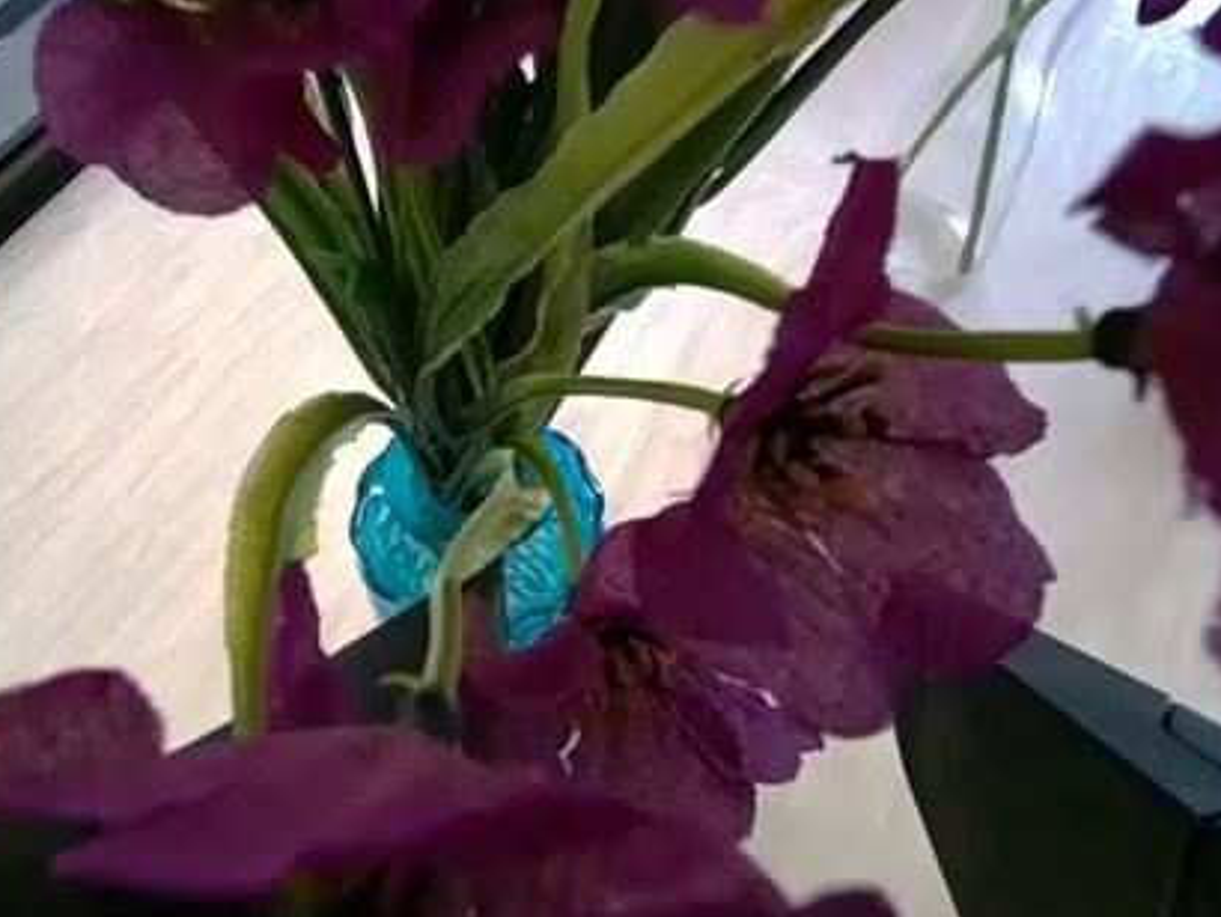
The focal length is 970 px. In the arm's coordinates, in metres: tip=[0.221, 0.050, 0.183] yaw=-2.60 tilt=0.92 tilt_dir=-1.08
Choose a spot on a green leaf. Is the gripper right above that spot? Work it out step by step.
Green leaf: at (704, 64)
Where the gripper would land: (589, 884)
Gap right in the picture ≈ -0.004 m
Gap up in the picture ≈ 0.023 m
Picture right, in the arm's axes = (cos(yaw), sin(yaw)) = (cos(-2.60), sin(-2.60)) = (-0.857, -0.516)
Picture up, in the arm's axes = (-sin(yaw), cos(yaw)) = (0.516, -0.857)
Move = gap right × picture right + gap up × picture up = -0.004 × (-0.857, -0.516) + 0.023 × (0.516, -0.857) = (0.015, -0.018) m
New position = tip + move = (0.221, 0.050) + (0.015, -0.018) = (0.236, 0.032) m
Length of the move = √(0.015² + (-0.018)²) = 0.023 m
Lined up (within 0.02 m)? 0.023 ≥ 0.02, so no
